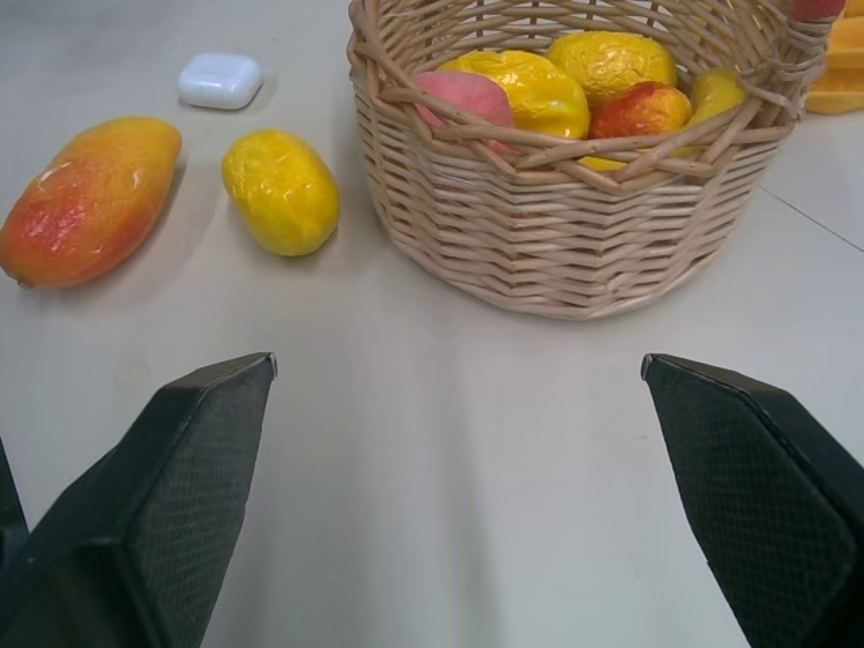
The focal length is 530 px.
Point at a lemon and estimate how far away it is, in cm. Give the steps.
Pixel: (284, 188)
Endpoints: (243, 214), (325, 167)
Span in pixels = √((325 - 243)² + (214 - 167)²) = 95 px
Actual span ≈ 4.6 cm
Depth = focal length × actual span / span in pixels = 530 × 4.6 / 95 = 25.7 cm
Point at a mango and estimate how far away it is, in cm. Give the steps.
Pixel: (88, 209)
Endpoints: (51, 162), (138, 246)
Span in pixels = √((138 - 51)² + (246 - 162)²) = 121 px
Actual span ≈ 5.5 cm
Depth = focal length × actual span / span in pixels = 530 × 5.5 / 121 = 24.1 cm
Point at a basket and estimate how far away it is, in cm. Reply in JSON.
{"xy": [544, 235], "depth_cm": 19.7}
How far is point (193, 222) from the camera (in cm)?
29.5
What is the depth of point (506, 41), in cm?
31.2
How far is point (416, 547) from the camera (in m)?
0.196
